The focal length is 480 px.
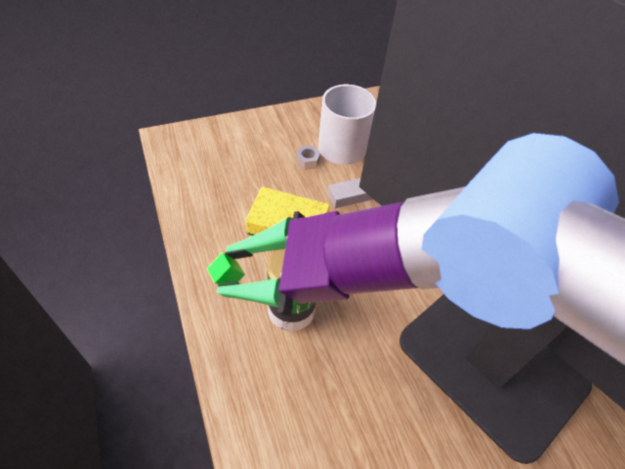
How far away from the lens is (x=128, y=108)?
7.481 feet

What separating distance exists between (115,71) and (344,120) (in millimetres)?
2067

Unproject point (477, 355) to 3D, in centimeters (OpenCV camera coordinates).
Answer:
(21.3, 15.6, 62.0)

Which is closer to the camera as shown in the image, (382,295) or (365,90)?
(382,295)

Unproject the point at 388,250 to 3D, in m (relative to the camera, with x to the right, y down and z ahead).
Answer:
(0.052, 0.011, 0.332)

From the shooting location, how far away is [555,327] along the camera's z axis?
19.24 inches

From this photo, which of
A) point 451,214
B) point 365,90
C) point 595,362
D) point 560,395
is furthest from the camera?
point 365,90

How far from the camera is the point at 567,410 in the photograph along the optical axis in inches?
24.05

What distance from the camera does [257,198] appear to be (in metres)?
0.754

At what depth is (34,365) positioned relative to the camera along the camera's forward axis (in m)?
1.061

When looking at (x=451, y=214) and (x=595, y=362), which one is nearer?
(x=451, y=214)

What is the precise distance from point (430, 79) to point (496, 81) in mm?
75

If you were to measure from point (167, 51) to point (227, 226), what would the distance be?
215.1 cm

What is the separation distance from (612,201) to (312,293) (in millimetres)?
217

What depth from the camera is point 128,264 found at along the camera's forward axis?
5.810 ft

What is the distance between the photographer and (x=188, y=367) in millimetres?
1553

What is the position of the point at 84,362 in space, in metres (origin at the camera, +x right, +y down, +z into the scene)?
(-0.696, 0.392, 1.465)

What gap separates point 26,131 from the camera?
2.149 metres

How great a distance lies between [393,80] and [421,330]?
0.339 meters

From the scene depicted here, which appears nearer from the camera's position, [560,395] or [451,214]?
[451,214]

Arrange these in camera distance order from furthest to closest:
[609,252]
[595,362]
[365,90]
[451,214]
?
1. [365,90]
2. [595,362]
3. [451,214]
4. [609,252]

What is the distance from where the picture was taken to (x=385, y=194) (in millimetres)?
640

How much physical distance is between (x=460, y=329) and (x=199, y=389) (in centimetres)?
36.0
